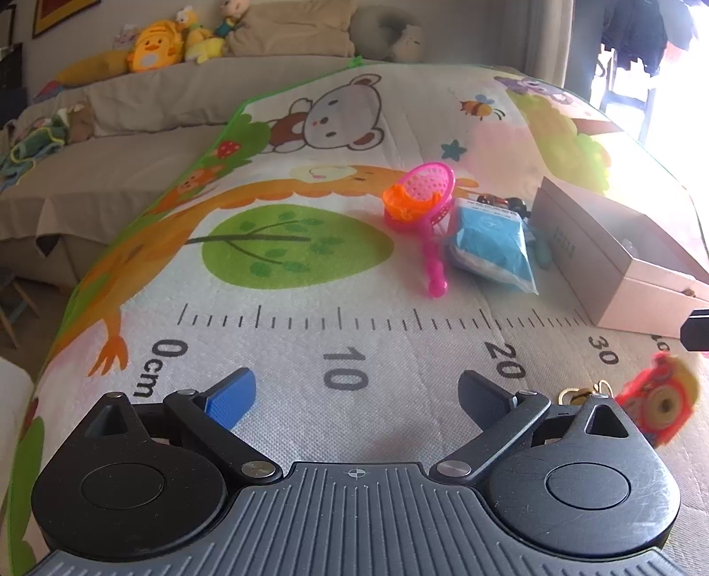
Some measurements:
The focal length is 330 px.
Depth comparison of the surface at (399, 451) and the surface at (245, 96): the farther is the surface at (245, 96).
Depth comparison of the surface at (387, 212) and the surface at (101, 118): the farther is the surface at (101, 118).
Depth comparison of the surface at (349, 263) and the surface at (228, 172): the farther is the surface at (228, 172).
